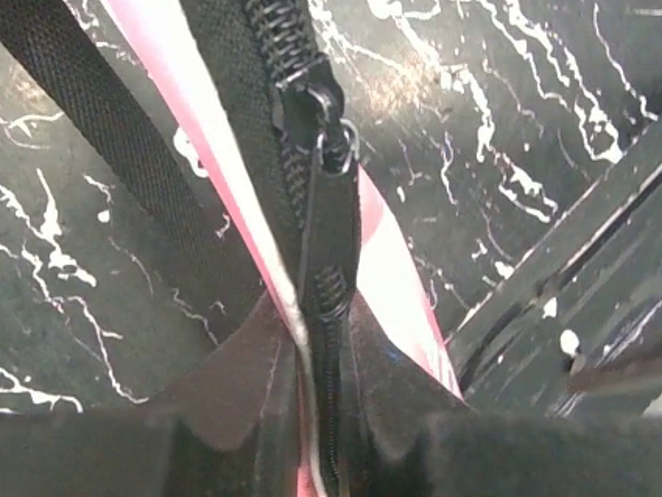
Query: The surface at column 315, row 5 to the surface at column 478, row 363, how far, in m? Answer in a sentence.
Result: In the real scene, the surface at column 315, row 5 and the surface at column 478, row 363 are separated by 0.241 m, point to point.
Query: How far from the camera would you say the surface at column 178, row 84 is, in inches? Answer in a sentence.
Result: In this image, the depth of the surface at column 178, row 84 is roughly 3.2 in.
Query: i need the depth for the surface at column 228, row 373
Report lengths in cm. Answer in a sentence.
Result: The surface at column 228, row 373 is at a depth of 9.2 cm.
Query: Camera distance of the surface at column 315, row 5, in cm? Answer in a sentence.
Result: The distance from the camera to the surface at column 315, row 5 is 35.5 cm.
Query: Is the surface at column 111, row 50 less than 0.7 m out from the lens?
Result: yes
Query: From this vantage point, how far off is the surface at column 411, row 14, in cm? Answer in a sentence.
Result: The camera is separated from the surface at column 411, row 14 by 37.3 cm.
